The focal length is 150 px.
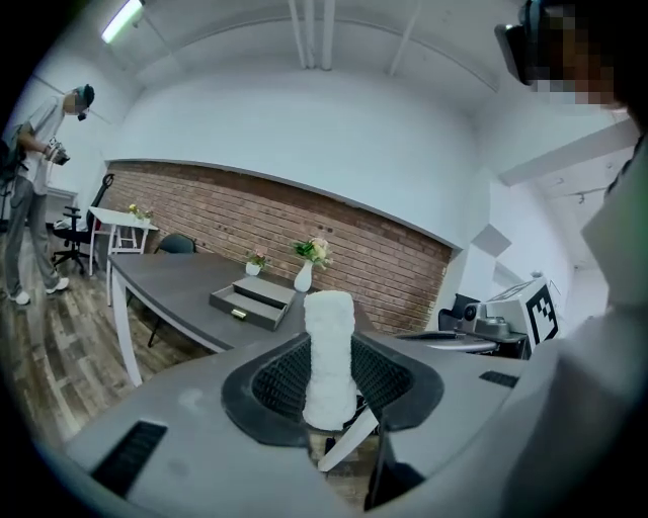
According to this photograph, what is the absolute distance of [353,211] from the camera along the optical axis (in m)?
1.097

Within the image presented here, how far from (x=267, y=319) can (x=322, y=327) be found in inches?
15.38

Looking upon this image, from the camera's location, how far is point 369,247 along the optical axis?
110.8 centimetres

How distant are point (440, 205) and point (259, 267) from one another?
1381 millimetres

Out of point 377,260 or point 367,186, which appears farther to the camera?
point 377,260

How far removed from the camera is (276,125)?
0.927 meters

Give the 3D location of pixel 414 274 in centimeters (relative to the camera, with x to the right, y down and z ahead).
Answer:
(71.0, 12.8, 112.3)

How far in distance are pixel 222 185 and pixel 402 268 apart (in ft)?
5.300

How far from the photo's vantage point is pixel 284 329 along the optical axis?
458 millimetres

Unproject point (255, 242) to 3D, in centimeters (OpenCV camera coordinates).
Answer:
(-52.8, -12.4, 108.3)

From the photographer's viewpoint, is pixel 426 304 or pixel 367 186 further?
pixel 426 304

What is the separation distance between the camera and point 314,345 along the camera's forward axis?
9.8 centimetres

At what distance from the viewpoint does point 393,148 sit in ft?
3.111

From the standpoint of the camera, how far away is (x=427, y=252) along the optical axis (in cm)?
111.9

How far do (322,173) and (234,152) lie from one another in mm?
723

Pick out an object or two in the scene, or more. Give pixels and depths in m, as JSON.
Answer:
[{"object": "small white fuzzy roll", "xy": [329, 354], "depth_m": 0.095}, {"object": "brick wall", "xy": [386, 257], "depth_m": 1.113}]

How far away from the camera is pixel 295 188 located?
3.539 ft

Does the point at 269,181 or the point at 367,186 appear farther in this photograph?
the point at 269,181
